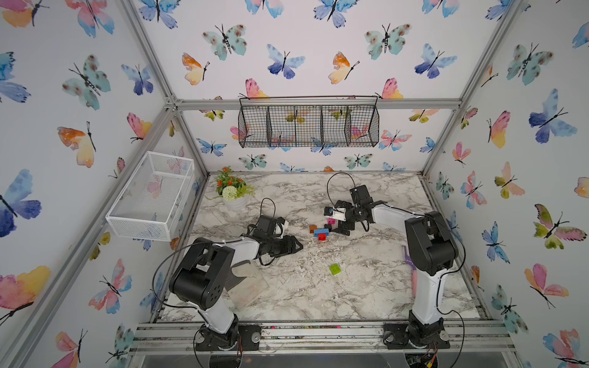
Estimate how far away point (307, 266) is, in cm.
91.1
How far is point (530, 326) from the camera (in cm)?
69.9
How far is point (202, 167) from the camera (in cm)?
121.5
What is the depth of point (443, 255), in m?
0.544
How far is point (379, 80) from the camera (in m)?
0.906
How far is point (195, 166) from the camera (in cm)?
118.3
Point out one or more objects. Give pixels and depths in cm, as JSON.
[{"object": "aluminium front rail", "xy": [481, 336], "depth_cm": 76.6}, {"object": "white mesh basket", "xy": [155, 193], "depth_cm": 88.8}, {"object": "green lego brick", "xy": [335, 269], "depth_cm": 89.2}, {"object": "black wire basket", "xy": [275, 121], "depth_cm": 99.9}]
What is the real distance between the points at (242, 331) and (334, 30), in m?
1.047
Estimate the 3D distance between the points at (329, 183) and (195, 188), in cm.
69.9
